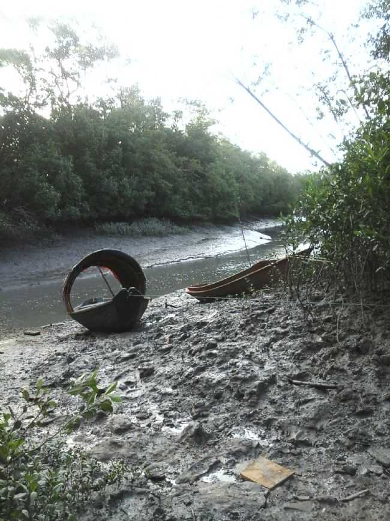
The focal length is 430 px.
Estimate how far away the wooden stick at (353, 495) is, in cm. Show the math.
Edges: (341, 501), (369, 490)
Real size: about 17.7 cm
Size in pixels = sqrt((369 - 341)^2 + (501 - 490)^2) = 30 px
Distance from the camera = focal length * real size / size in pixels = 430 * 17.7 / 30 = 253.7 cm
